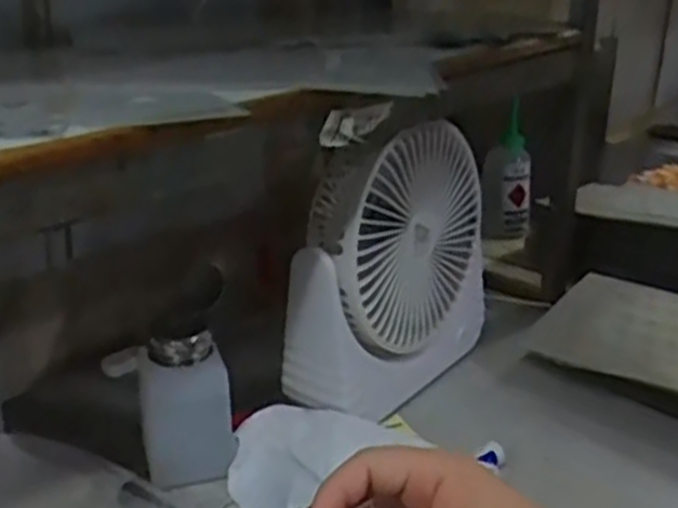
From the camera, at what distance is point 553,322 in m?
0.677

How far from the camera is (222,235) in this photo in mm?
735

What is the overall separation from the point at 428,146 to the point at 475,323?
184mm

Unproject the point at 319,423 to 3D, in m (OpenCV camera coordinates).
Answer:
(-0.013, 0.113, 0.556)

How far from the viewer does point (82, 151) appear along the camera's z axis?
13.10 inches

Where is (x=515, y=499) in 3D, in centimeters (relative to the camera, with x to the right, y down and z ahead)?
(7.7, 10.7, 36.4)

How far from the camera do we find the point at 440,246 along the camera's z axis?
63.3cm

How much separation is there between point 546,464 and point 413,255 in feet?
0.562

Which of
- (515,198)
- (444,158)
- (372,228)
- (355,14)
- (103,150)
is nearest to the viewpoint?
(103,150)

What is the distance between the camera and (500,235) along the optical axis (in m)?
1.003

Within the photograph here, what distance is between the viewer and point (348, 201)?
54.6cm

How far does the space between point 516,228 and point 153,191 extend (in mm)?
684

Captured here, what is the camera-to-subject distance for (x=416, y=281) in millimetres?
602

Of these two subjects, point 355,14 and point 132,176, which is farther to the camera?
point 355,14

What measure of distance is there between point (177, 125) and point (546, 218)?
1.928 ft

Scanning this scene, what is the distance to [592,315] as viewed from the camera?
2.220 ft

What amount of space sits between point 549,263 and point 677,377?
319 millimetres

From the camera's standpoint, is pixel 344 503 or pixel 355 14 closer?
pixel 344 503

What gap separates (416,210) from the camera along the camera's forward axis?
23.36 inches

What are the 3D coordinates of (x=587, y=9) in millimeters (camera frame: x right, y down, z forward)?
(199, -196, 668)

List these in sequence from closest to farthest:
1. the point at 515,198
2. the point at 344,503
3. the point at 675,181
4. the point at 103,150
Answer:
the point at 103,150 < the point at 344,503 < the point at 515,198 < the point at 675,181

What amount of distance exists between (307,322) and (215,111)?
0.218 meters

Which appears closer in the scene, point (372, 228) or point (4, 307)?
point (372, 228)
